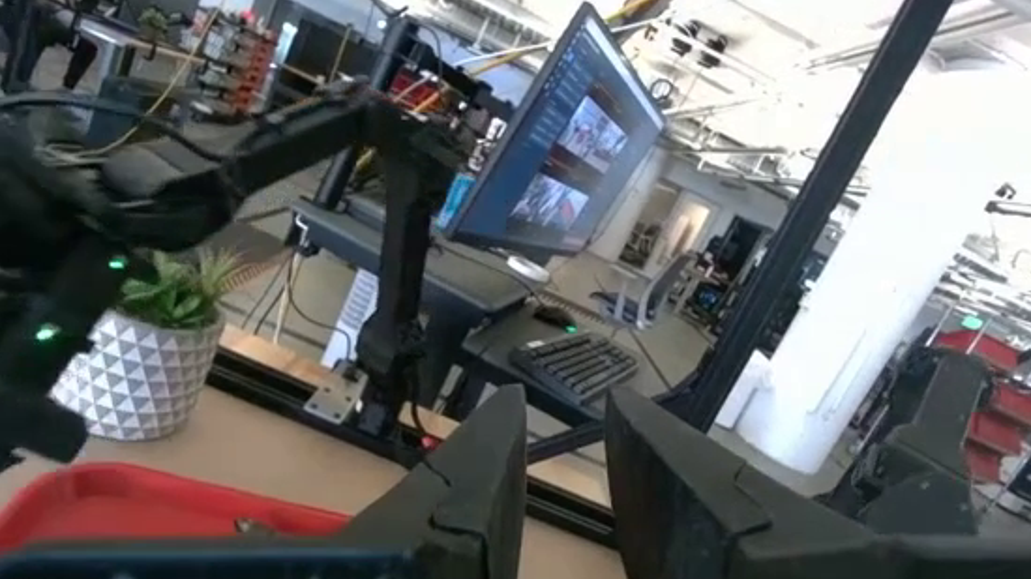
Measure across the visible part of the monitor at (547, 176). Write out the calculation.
True size ≈ 41.8 cm
Endpoints: (497, 247), (629, 62)
Apparent size = sqrt((629 - 497)^2 + (247 - 62)^2) = 227 px
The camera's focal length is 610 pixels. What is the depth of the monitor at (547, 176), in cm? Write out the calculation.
Distance from the camera = focal length * true size / apparent size = 610 * 41.8 / 227 = 112.3 cm
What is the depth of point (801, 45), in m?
5.245
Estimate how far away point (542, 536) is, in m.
0.743
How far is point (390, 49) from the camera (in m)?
1.146
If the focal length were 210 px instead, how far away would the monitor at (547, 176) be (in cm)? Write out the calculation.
Distance from the camera = focal length * true size / apparent size = 210 * 41.8 / 227 = 38.7 cm
